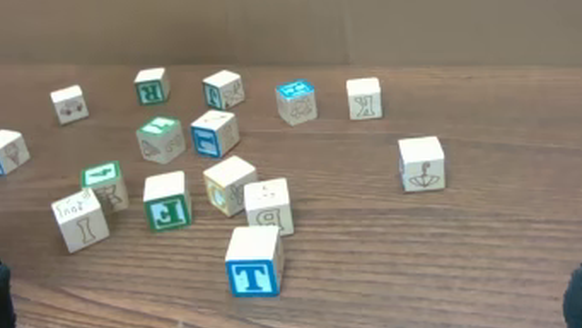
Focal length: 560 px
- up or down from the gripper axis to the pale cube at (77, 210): Down.
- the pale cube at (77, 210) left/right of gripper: Left.
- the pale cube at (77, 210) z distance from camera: 0.40 m.
